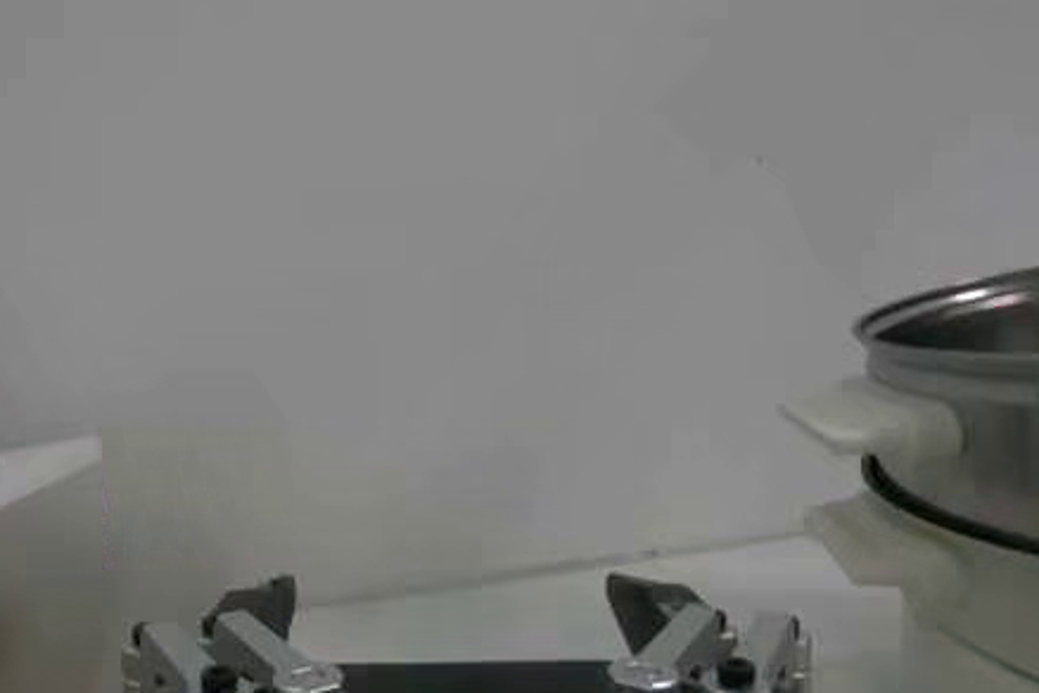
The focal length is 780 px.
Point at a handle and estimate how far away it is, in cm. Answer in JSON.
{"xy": [867, 418], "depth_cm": 32.0}
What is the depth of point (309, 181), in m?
0.680
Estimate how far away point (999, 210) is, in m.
0.614
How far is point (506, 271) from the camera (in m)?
0.673
